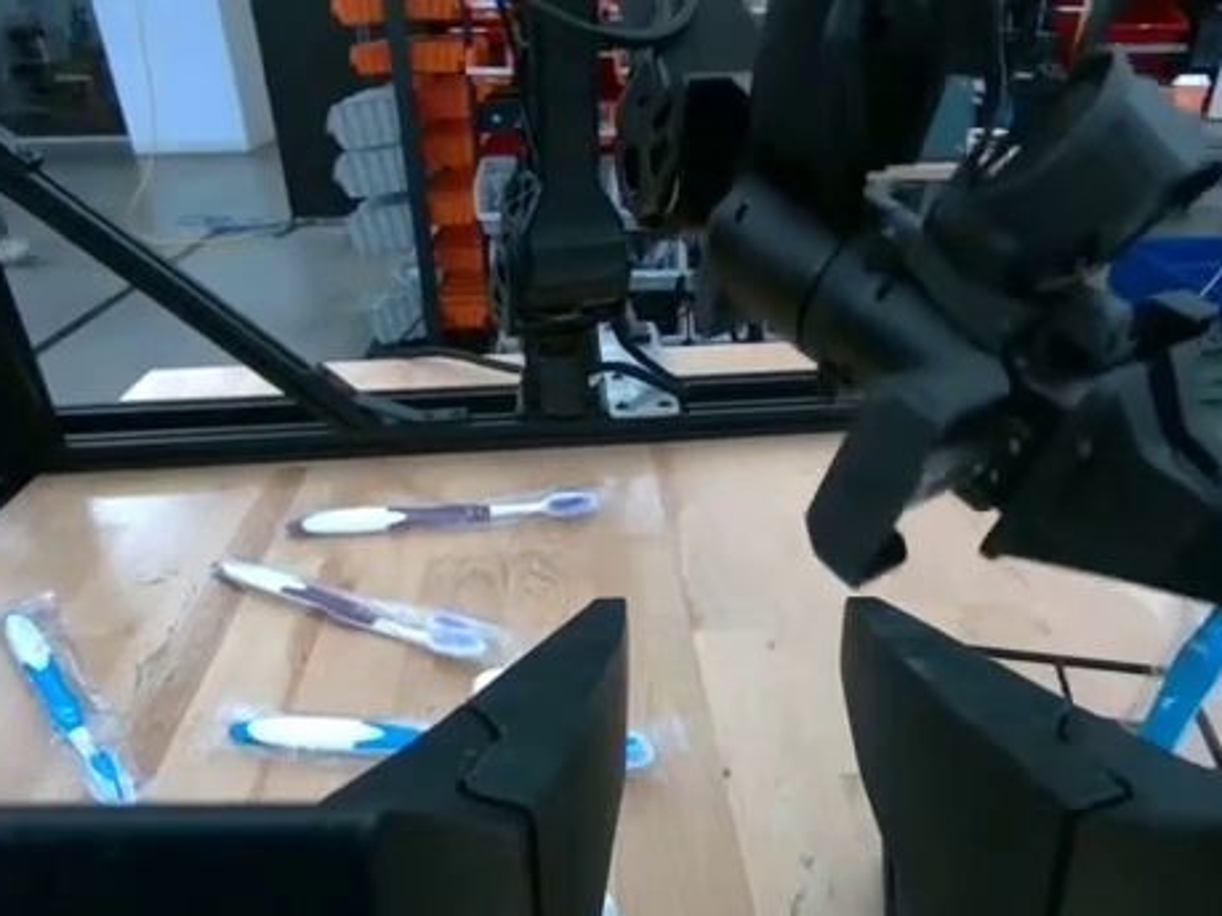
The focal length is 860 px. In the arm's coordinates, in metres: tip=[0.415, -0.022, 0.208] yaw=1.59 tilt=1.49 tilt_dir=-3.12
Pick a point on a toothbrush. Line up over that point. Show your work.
Toothbrush: at (105, 770)
Spot straight below the gripper: below the picture
Error right in the picture ≈ -0.233 m
Error up in the picture ≈ 0.168 m
Picture right, in the arm's axes = (cos(yaw), sin(yaw)) = (cos(1.59), sin(1.59)) = (-0.019, 1.000)
Picture up, in the arm's axes = (-sin(yaw), cos(yaw)) = (-1.000, -0.019)
Move = error right · picture right + error up · picture up = -0.233 · (-0.019, 1.000) + 0.168 · (-1.000, -0.019) = (-0.164, -0.236) m
Target = tip + move = (0.415, -0.022) + (-0.164, -0.236) = (0.251, -0.258) m
Distance to move = √((-0.164)² + (-0.236)²) = 0.287 m
Lined up to begin with (within 0.02 m)? 0.287 ≥ 0.02, so no
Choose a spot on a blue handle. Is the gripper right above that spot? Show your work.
Blue handle: at (1199, 661)
Spot straight below the gripper: below the picture
Error right in the picture ≈ 0.140 m
Error up in the picture ≈ 0.101 m
Picture right, in the arm's axes = (cos(yaw), sin(yaw)) = (cos(1.59), sin(1.59)) = (-0.019, 1.000)
Picture up, in the arm's axes = (-sin(yaw), cos(yaw)) = (-1.000, -0.019)
Move = error right · picture right + error up · picture up = 0.140 · (-0.019, 1.000) + 0.101 · (-1.000, -0.019) = (-0.104, 0.138) m
Target = tip + move = (0.415, -0.022) + (-0.104, 0.138) = (0.311, 0.116) m
Distance to move = √((-0.104)² + 0.138²) = 0.173 m
Lined up (within 0.02 m)? 0.173 ≥ 0.02, so no
